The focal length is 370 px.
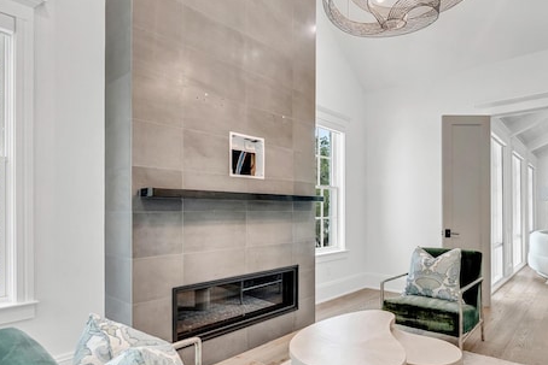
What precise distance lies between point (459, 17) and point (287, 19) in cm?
208

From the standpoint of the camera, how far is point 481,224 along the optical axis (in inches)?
169

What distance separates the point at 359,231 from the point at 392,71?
93.6 inches

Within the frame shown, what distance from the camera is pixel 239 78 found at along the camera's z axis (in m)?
3.34

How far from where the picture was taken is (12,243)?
2.50 m

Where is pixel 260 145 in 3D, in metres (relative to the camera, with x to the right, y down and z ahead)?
(-0.11, -0.33, 3.47)

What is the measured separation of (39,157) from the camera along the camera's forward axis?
2607mm

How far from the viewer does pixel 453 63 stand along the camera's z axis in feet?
16.0

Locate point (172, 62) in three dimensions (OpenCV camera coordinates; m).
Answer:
(-0.74, -0.89, 2.91)

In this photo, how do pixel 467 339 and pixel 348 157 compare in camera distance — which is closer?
pixel 467 339

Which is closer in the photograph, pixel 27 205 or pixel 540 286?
pixel 27 205

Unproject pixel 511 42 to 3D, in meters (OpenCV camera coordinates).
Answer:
(2.81, -1.65, 4.33)

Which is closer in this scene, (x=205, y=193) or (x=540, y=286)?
(x=205, y=193)

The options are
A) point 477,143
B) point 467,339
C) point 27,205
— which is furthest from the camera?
point 477,143

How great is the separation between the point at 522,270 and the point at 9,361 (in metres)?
7.94

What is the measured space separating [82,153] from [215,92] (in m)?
1.10

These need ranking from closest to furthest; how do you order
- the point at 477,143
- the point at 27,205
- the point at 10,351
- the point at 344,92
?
1. the point at 10,351
2. the point at 27,205
3. the point at 477,143
4. the point at 344,92

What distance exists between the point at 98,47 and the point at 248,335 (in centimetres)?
258

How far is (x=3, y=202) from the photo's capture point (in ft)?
8.25

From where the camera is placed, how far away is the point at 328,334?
2324mm

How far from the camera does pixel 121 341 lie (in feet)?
4.79

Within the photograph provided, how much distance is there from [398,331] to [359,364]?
0.88m

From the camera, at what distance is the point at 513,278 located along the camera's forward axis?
597 centimetres
